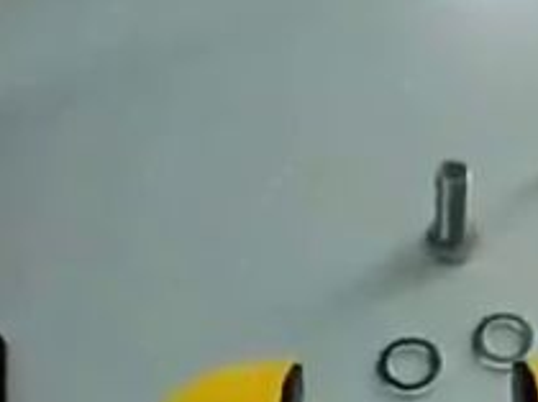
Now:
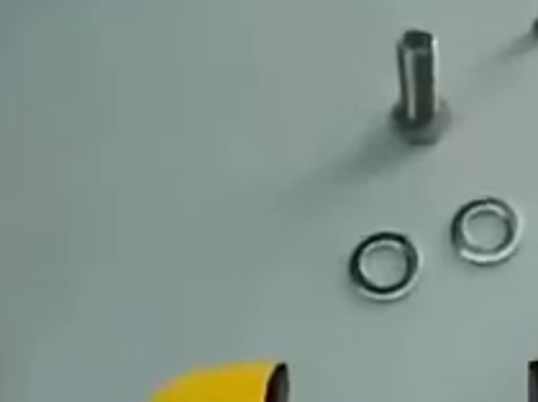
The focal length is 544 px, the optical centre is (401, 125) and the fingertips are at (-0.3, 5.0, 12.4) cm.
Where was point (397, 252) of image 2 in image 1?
[422, 355]
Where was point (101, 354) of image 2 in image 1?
out of view
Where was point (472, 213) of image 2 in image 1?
[492, 325]
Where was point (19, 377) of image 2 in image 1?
out of view
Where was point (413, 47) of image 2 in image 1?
[450, 176]
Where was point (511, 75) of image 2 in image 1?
[534, 207]
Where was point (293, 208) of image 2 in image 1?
[325, 311]
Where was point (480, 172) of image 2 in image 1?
[502, 290]
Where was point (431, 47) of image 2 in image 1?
[465, 177]
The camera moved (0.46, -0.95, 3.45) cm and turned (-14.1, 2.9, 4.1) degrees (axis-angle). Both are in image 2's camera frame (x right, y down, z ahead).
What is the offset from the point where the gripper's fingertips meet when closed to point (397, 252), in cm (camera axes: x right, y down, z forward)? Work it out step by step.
Same point in image 1: (422, 355)
Lens distortion: too large to triangulate
Depth ≈ 26.6 cm
Right of the camera = (x - centre x) * depth / focal length = (397 - 401) * 26.6 / 544 = -0.2 cm
Down from the camera = (y - centre y) * depth / focal length = (252 - 125) * 26.6 / 544 = 6.2 cm
Offset = (right, down, depth) - fingertips = (-0.2, 6.2, 26.6) - (-0.3, 5.0, 12.4) = (0.1, 1.2, 14.2) cm
Between the fingers? no
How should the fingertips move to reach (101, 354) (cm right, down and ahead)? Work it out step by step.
Same point in image 1: out of view, so can't triangulate
Depth ≈ 23.6 cm
Right of the camera ≈ -15.8 cm
Down from the camera ≈ 12.1 cm
Offset = (right, down, depth) - fingertips = (-15.8, 12.1, 23.6) - (-0.3, 5.0, 12.4) = (-15.5, 7.1, 11.2) cm
Between the fingers? no
